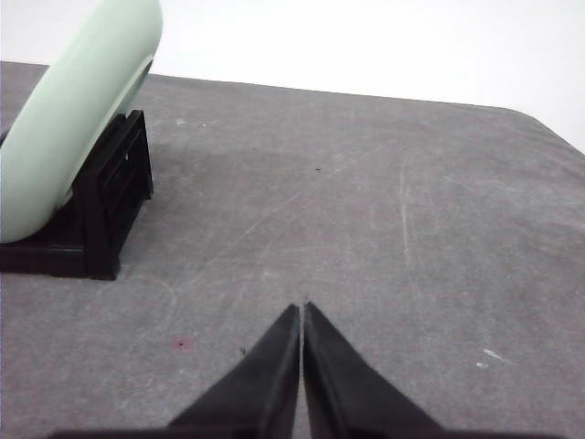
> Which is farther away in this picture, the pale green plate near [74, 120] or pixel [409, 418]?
pale green plate near [74, 120]
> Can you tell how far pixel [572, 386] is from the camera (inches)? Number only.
9.8
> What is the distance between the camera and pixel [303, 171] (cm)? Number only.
44.9
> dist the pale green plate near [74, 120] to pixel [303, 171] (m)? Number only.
0.270
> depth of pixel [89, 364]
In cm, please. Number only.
23.0
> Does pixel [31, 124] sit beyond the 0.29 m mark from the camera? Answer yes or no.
no
